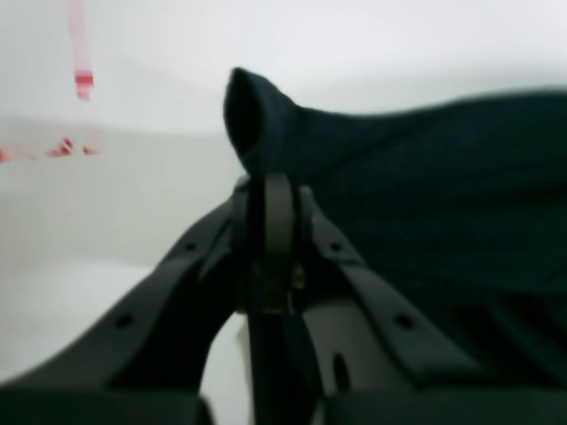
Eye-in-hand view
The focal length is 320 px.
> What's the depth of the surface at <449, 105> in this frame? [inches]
7.2
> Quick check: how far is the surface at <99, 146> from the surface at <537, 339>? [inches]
10.2
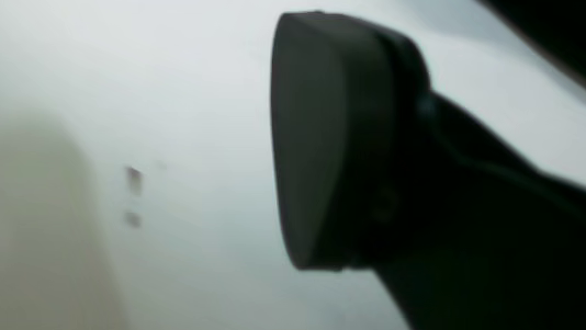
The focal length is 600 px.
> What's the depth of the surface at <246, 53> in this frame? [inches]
9.4
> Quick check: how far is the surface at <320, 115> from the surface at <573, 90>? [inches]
7.2
